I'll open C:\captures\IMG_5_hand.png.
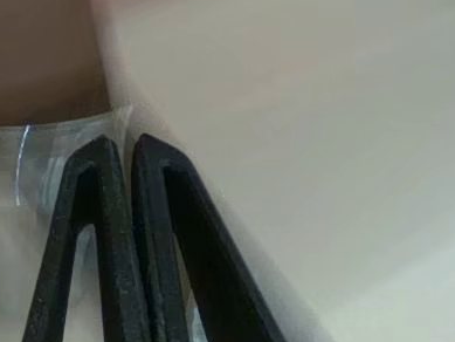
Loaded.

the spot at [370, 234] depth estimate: 34 cm.
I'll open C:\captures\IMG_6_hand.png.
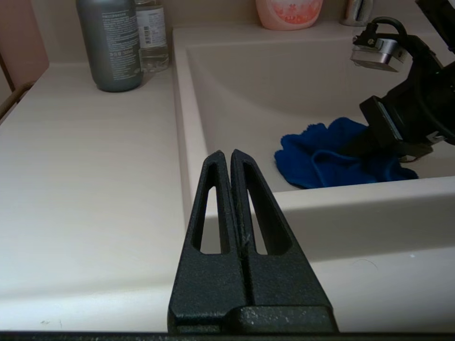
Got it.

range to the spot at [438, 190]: 21 cm.
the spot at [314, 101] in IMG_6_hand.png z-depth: 50 cm.
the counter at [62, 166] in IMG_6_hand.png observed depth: 30 cm.
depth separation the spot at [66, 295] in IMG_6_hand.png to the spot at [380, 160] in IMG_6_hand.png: 13 cm.
